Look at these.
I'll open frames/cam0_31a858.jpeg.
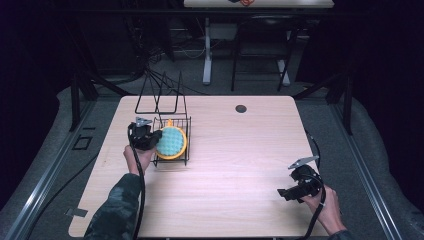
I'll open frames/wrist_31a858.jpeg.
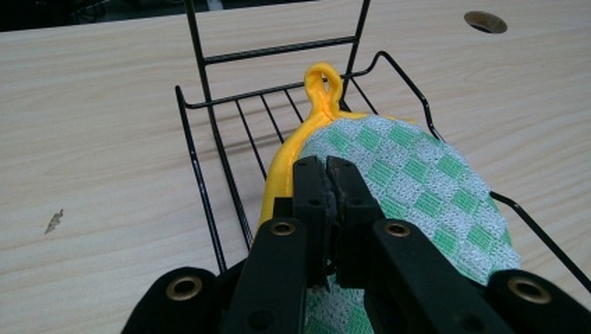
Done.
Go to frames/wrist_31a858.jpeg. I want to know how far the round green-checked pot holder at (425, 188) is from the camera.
0.125 m.
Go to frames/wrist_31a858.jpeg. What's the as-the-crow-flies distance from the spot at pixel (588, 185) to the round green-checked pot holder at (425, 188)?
0.194 m.
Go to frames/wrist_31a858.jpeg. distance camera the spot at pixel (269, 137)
0.230 m.
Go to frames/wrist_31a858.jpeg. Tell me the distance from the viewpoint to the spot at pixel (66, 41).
0.278 m.
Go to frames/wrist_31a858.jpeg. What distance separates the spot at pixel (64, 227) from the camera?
0.180 m.
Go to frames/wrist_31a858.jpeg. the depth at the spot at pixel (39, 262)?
0.168 m.
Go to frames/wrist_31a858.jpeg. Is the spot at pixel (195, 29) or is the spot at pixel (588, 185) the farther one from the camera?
The spot at pixel (588, 185).
